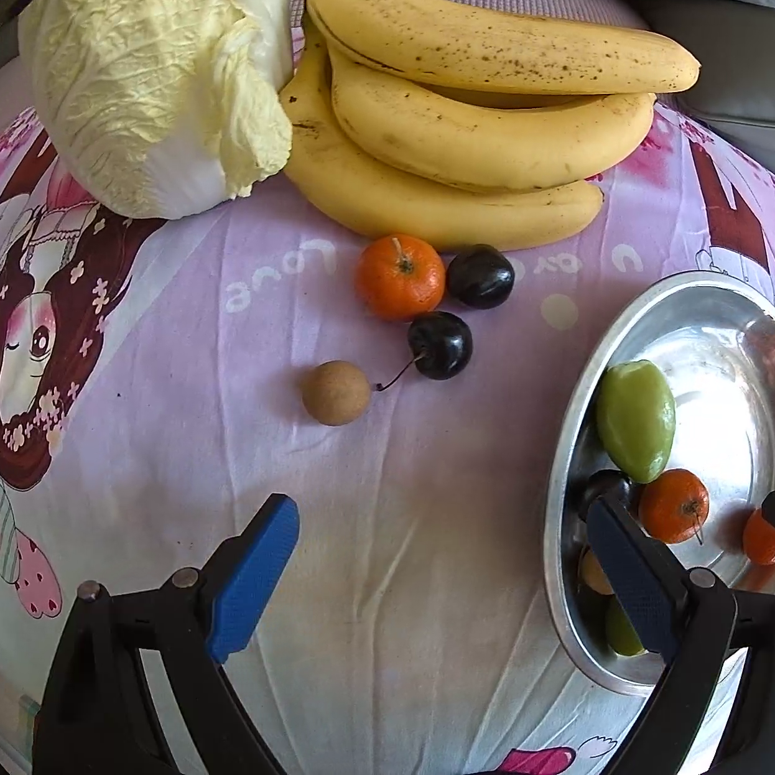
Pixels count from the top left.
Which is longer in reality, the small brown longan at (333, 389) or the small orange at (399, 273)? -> small orange
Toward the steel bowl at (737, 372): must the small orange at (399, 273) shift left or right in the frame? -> right
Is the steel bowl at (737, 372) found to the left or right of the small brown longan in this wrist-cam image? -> right
